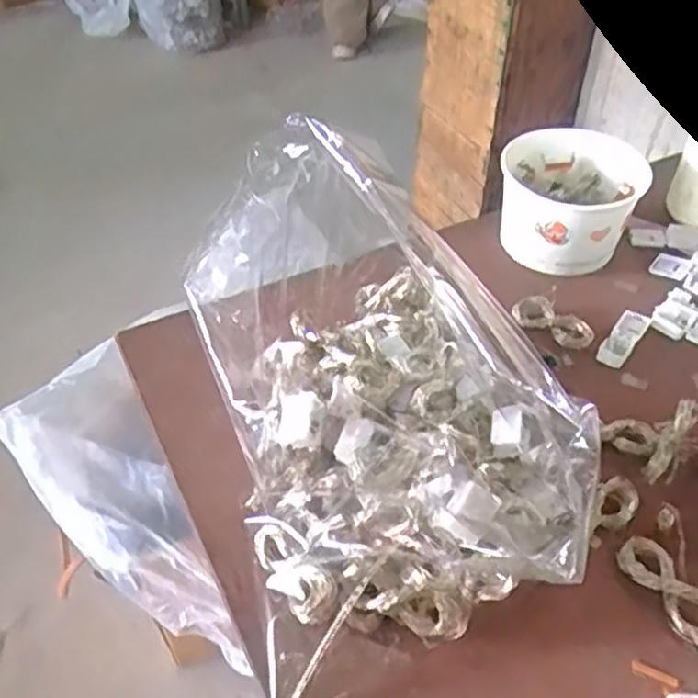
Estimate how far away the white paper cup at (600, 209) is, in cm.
58.1
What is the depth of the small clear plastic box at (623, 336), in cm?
52.4
